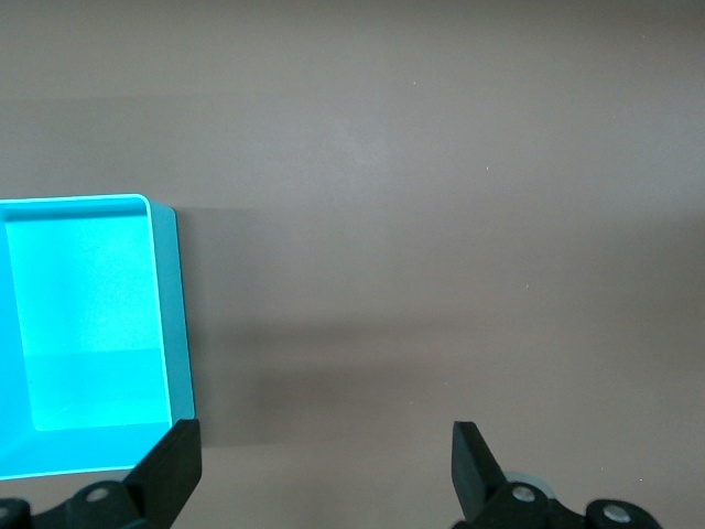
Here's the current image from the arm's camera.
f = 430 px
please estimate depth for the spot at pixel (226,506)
Approximately 61.8 cm.

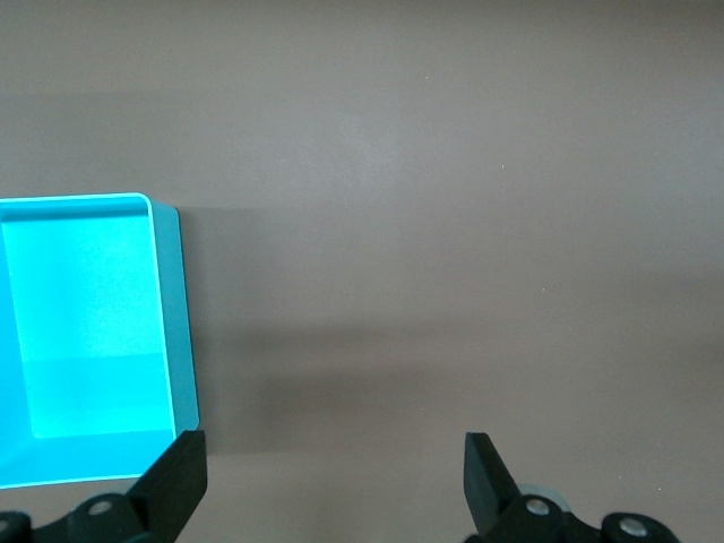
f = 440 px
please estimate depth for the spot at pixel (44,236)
Approximately 55.5 cm.

